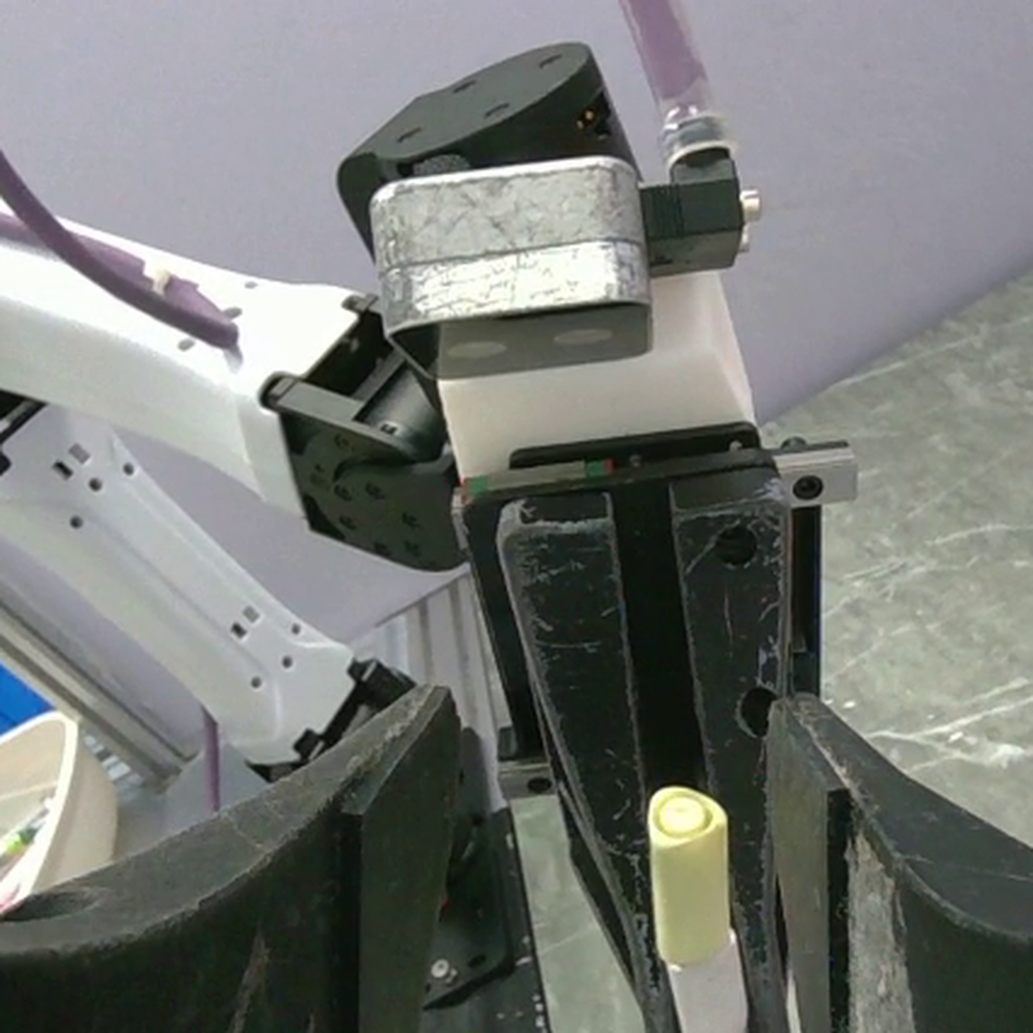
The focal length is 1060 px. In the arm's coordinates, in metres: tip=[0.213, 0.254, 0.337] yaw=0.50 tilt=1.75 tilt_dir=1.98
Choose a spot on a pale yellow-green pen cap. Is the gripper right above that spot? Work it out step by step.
Pale yellow-green pen cap: pixel (692, 825)
Spot straight below the gripper: (690, 815)
Gap right in the image ≈ 0.000 m
Gap up in the image ≈ -0.002 m
Image right, in the arm's axes = (cos(yaw), sin(yaw)) = (cos(0.50), sin(0.50)) = (0.878, 0.479)
Image up, in the arm's axes = (-sin(yaw), cos(yaw)) = (-0.479, 0.878)
Move = gap right × image right + gap up × image up = 0.000 × (0.878, 0.479) + (-0.002) × (-0.479, 0.878) = (0.001, -0.002) m
New position = tip + move = (0.213, 0.254) + (0.001, -0.002) = (0.214, 0.252) m
Distance to move = √(0.001² + (-0.002)²) = 0.002 m
Lined up (within 0.02 m)? 0.002 < 0.02, so yes
